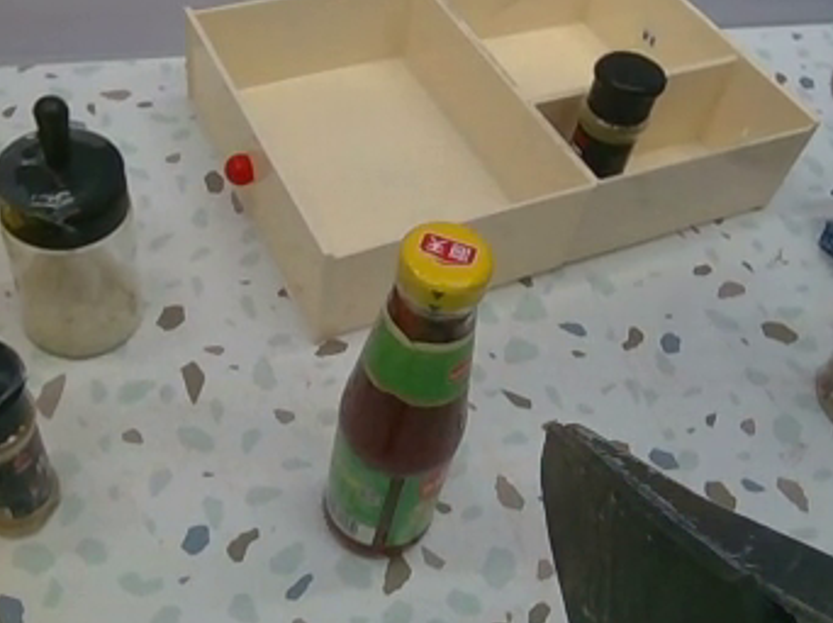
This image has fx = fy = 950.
<question>Tell me the gap between the fingertips and the yellow cap. Reply in plain English.</question>
<answer>7.2 inches, roughly.</answer>
<question>Estimate the camera's range to the red sauce bottle seen at 407,390. Reply in plain English.</question>
<answer>Its depth is about 13.9 inches.</answer>
<question>Does the red sauce bottle seen at 407,390 appear on the left or right relative to the tool tip? Reply in plain English.</question>
<answer>Should be right.</answer>
